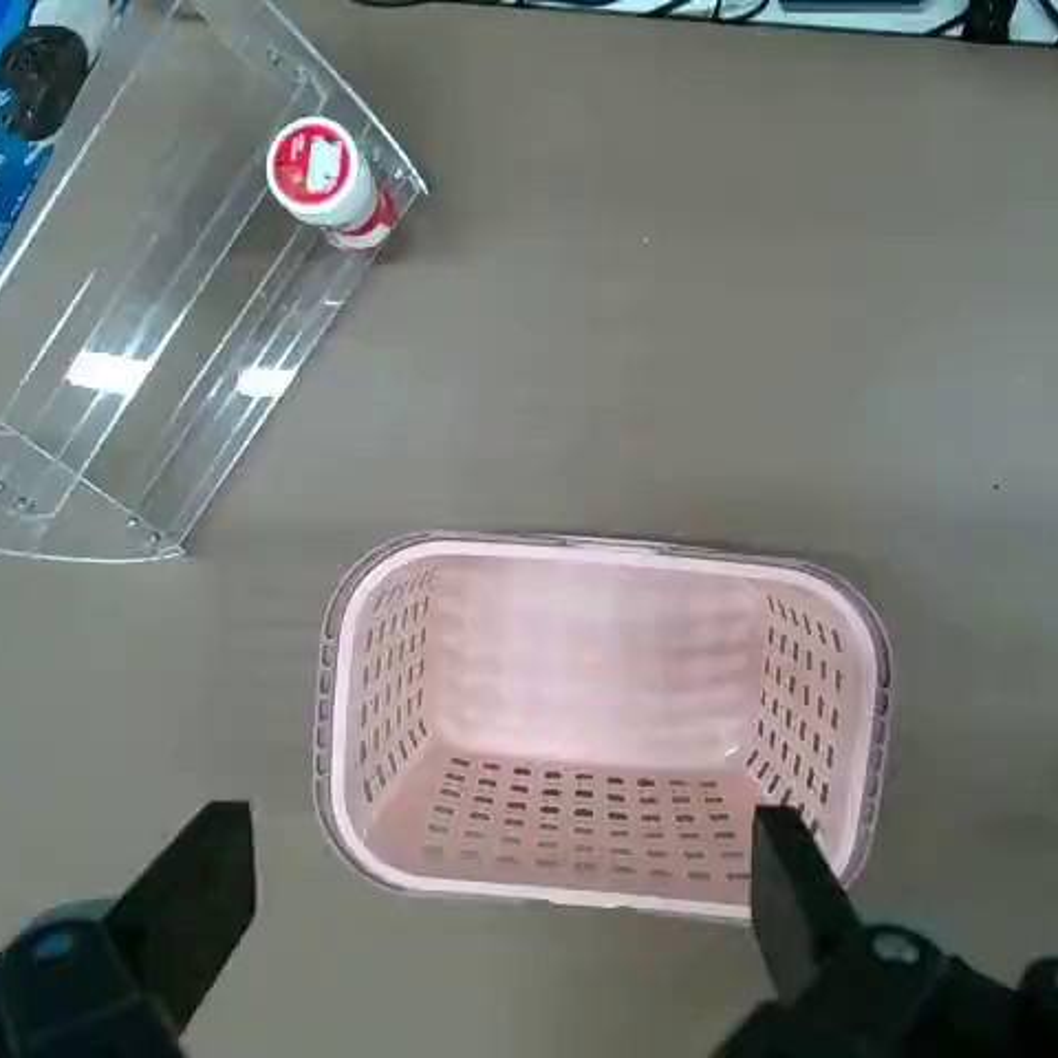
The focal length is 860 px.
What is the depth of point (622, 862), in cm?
50.1
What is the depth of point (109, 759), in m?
0.641
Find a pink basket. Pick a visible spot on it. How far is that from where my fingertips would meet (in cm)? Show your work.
Where the fingertips would meet: at (507, 818), depth: about 15.6 cm
Pink basket: at (560, 721), depth: about 62.4 cm
Ahead = object depth - fingertip depth = 62.4 - 15.6 = 46.8 cm
Right of the fingertips: about 1.4 cm
Down from the fingertips: about 8.1 cm
Total distance = sqrt(ahead^2 + right^2 + down^2) = sqrt(46.8^2 + 1.4^2 + 8.1^2) = 47.5 cm
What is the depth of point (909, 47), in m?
0.575
